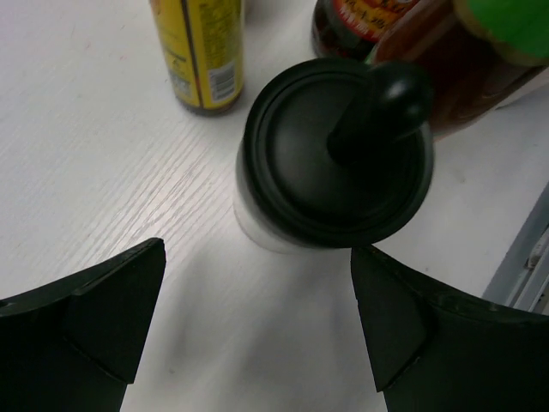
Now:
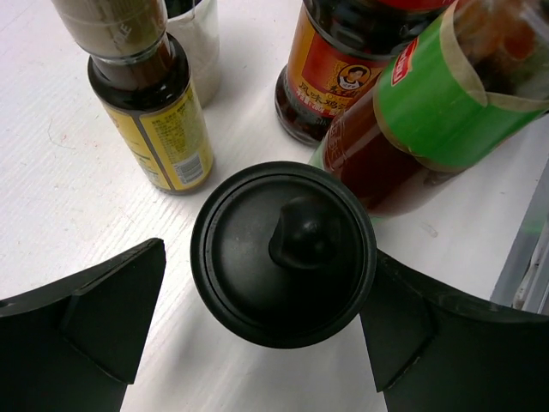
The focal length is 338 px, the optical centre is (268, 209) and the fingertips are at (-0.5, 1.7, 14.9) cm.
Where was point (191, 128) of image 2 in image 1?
[234, 26]
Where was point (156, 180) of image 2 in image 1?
[186, 93]
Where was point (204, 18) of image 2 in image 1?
out of view
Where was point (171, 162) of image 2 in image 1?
[207, 67]
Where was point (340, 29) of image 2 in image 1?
out of view
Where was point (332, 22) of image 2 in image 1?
out of view
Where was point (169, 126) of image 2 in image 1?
[215, 15]
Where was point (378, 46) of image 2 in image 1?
out of view
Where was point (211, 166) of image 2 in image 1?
[242, 86]
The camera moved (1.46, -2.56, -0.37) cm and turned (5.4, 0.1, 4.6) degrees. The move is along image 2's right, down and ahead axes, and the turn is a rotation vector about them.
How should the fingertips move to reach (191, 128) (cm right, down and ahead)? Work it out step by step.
In image 1: (234, 26)
Lens distortion: small
With the camera's turn undone = (234, 26) rotated by (-5.4, -0.1, -4.6) degrees = (222, 68)
Parallax in y = 68 - 128 = -60 px
Pixels from centre = 68 - 209 = -141 px
Depth = (focal length * move down - pixels from centre * move ahead) / parallax = (338 * (-2.56) - (-141) * (-0.37)) / (-60) = (-865.28 - 52.17) / (-60) = -917.45 / (-60) = 15.3 cm
Right of the camera = (x - centre x) * depth / focal length = (191 - 268) * 15.3 / 338 = -3.5 cm
Down from the camera = (y - centre y) * depth / focal length = (128 - 209) * 15.3 / 338 = -3.7 cm
From the fingertips = (right, down, depth) - fingertips = (-3.5, -3.7, 15.3) - (-0.5, 1.7, 14.9) = (-3.0, -5.4, 0.4) cm
Between the fingers? no
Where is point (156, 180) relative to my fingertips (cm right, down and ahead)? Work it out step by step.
In image 1: (186, 93)
Lens distortion: small
With the camera's turn undone = (186, 93) rotated by (-5.4, -0.1, -4.6) degrees = (180, 134)
Parallax in y = 134 - 180 = -46 px
Pixels from centre = 134 - 209 = -75 px
Depth = (focal length * move down - pixels from centre * move ahead) / parallax = (338 * (-2.56) - (-75) * (-0.37)) / (-46) = (-865.28 - 27.75) / (-46) = -893.03 / (-46) = 19.4 cm
Right of the camera = (x - centre x) * depth / focal length = (156 - 268) * 19.4 / 338 = -6.4 cm
Down from the camera = (y - centre y) * depth / focal length = (180 - 209) * 19.4 / 338 = -1.7 cm
From the fingertips = (right, down, depth) - fingertips = (-6.4, -1.7, 19.4) - (-0.5, 1.7, 14.9) = (-5.9, -3.4, 4.5) cm
Between the fingers? no
